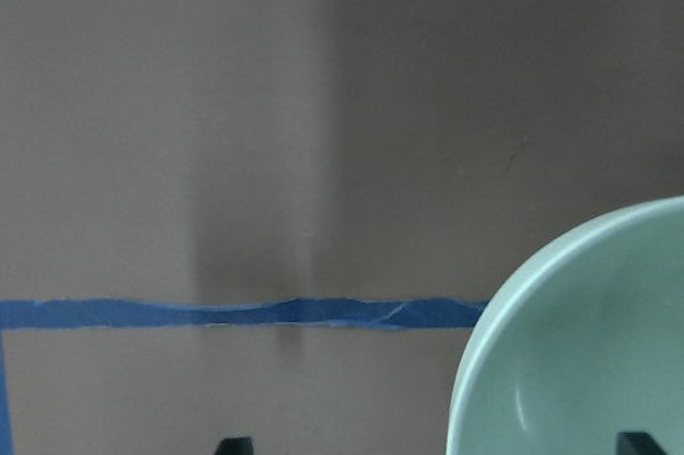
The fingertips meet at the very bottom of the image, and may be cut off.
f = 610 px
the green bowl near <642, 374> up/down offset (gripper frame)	up by 0.5 cm
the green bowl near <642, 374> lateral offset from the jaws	right by 7.3 cm
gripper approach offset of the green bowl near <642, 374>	4.3 cm
